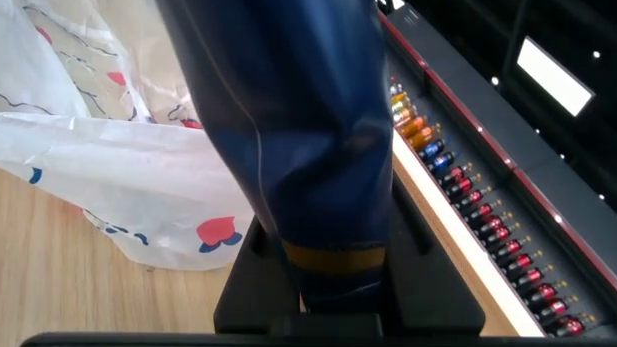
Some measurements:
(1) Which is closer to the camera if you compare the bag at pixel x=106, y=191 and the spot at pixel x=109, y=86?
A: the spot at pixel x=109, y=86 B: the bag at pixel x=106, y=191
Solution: B
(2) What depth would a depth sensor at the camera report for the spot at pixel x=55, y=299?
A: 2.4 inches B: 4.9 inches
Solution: B
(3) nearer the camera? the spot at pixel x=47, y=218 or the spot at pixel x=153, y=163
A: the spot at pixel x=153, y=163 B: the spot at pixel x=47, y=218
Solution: A
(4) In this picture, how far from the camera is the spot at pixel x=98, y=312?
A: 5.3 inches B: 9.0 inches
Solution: A
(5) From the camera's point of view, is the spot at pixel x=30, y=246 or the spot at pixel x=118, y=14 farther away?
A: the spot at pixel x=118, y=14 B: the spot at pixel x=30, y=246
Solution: A
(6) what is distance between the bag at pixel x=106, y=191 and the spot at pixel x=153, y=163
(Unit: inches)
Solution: 0.7 inches
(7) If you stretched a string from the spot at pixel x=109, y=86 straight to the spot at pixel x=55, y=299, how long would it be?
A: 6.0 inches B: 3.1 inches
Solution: A
